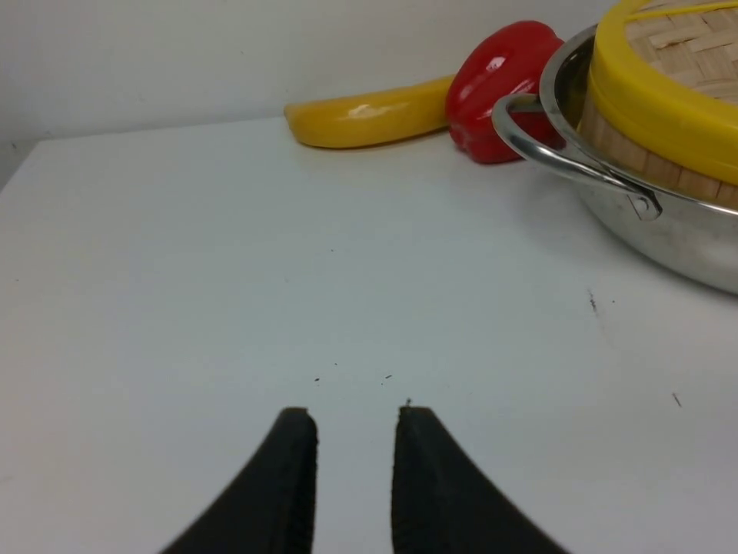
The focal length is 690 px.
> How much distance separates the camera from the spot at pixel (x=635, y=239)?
In camera coordinates, the spot at pixel (x=635, y=239) has a depth of 380 millimetres.
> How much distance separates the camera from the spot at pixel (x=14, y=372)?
In camera coordinates, the spot at pixel (x=14, y=372) has a depth of 355 millimetres.
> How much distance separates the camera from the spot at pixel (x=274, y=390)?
In camera coordinates, the spot at pixel (x=274, y=390) has a depth of 337 millimetres.
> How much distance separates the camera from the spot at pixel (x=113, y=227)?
In camera coordinates, the spot at pixel (x=113, y=227) has a depth of 461 millimetres.
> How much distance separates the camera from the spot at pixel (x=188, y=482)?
In camera coordinates, the spot at pixel (x=188, y=482) has a depth of 296 millimetres.
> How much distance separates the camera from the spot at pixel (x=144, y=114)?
In camera coordinates, the spot at pixel (x=144, y=114) has a depth of 560 millimetres.
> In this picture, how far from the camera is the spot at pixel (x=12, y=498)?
The spot at pixel (x=12, y=498) is at a depth of 294 millimetres.
